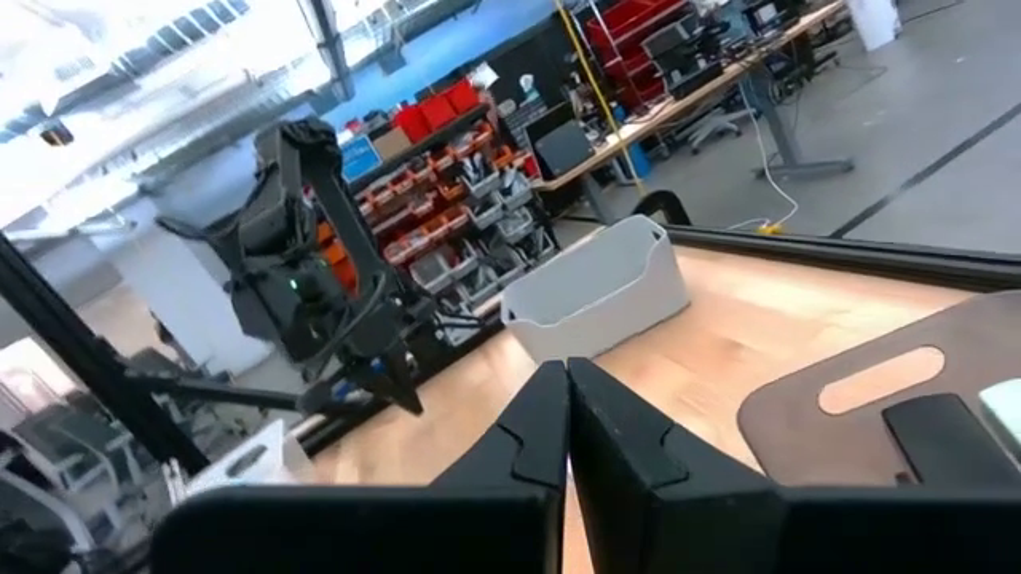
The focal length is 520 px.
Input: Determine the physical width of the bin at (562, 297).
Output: about 17.9 cm
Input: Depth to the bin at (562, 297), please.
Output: about 65.2 cm
